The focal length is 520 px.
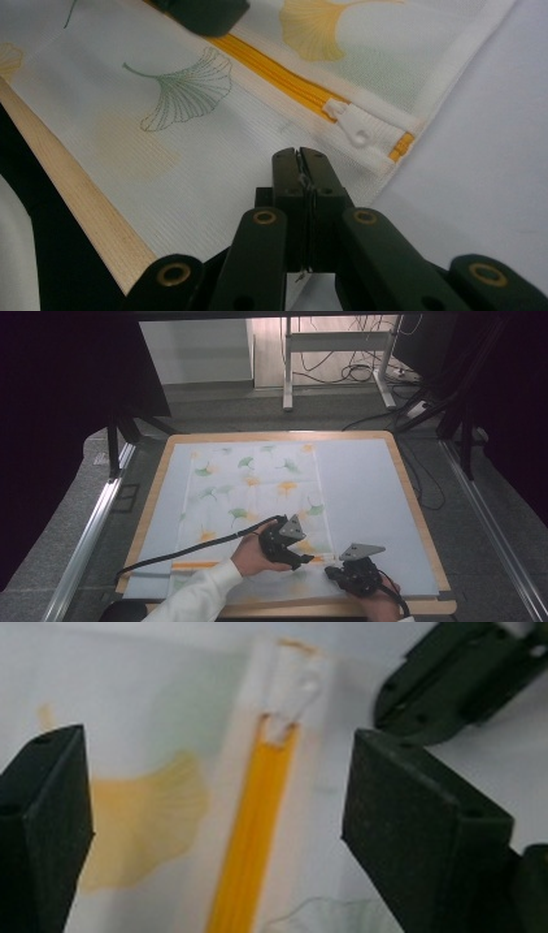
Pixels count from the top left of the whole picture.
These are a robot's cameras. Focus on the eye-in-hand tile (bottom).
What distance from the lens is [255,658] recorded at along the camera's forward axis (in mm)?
170

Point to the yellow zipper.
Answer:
[247,862]

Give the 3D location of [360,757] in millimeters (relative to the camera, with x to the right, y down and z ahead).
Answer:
(17, -4, 109)

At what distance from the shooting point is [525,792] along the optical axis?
0.546 ft

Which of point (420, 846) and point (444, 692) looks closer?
point (420, 846)

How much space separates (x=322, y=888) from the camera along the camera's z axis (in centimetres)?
14.3

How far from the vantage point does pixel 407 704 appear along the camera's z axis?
0.150 meters

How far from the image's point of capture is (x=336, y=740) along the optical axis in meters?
0.163

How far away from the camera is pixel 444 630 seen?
0.148m

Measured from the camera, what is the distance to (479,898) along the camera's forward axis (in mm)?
85

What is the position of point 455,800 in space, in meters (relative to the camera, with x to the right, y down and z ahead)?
(0.027, 0.004, 0.085)

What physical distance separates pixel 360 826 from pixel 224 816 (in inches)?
1.86

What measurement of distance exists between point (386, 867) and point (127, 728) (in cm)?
8.7

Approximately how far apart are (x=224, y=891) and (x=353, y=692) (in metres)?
0.076

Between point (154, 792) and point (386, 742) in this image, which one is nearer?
point (386, 742)

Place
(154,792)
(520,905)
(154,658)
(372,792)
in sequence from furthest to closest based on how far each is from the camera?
1. (154,658)
2. (154,792)
3. (372,792)
4. (520,905)

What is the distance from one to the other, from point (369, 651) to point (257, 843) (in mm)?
79

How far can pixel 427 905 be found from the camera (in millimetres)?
89
